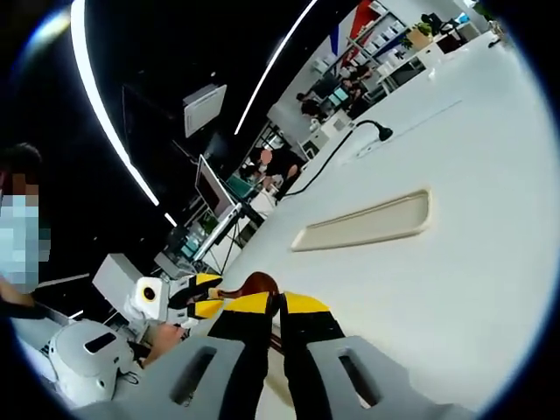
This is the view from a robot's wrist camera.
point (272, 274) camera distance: 11.5 inches
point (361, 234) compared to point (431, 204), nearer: point (431, 204)
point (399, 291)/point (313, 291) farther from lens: point (313, 291)
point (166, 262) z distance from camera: 180.9 inches
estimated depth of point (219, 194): 26.7 inches
